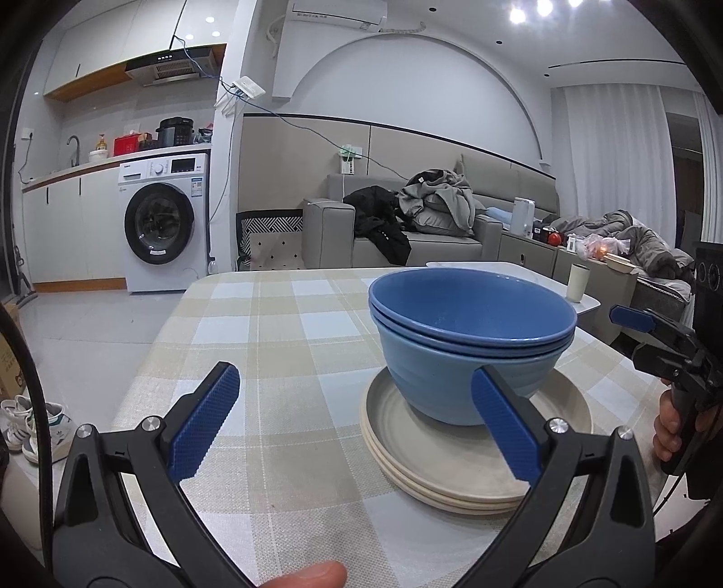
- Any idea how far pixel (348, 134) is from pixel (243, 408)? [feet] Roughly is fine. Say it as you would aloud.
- eight feet
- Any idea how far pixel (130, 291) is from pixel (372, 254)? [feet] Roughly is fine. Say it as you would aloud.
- six feet
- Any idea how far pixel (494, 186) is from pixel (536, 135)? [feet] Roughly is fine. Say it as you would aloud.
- four feet
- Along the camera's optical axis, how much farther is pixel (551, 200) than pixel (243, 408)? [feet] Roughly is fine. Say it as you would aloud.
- nine feet
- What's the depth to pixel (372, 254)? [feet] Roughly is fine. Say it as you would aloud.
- six feet
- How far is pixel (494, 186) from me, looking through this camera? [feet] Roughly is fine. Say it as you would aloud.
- nine feet
